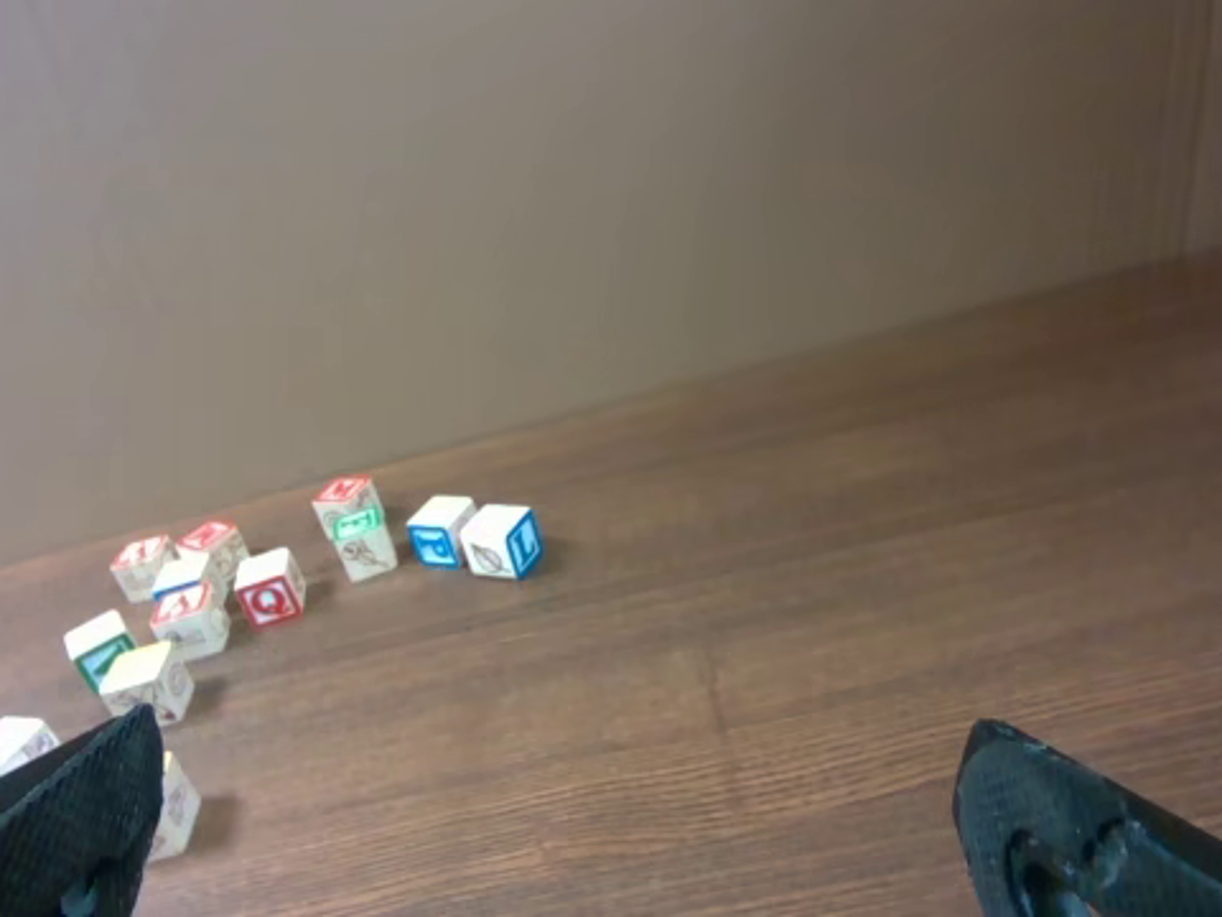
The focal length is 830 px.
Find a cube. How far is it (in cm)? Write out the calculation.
Pixel: (502, 538)
Edge pixels: (462, 541), (540, 541)
Size in the image = 540 - 462 = 78 px
Actual size: about 4.3 cm
Depth = focal length * actual size / size in the image = 830 * 4.3 / 78 = 45.8 cm
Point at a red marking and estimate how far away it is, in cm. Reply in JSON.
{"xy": [202, 538], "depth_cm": 52.5}
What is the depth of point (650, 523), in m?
0.473
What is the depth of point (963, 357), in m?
0.559
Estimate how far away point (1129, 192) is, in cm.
59.4
